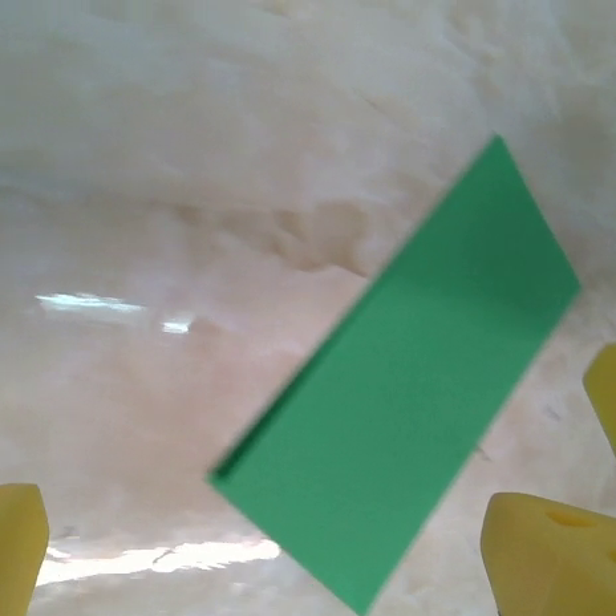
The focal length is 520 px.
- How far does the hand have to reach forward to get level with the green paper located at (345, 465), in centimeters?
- ~8.9 cm.
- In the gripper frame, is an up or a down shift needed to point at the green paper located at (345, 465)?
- Down.
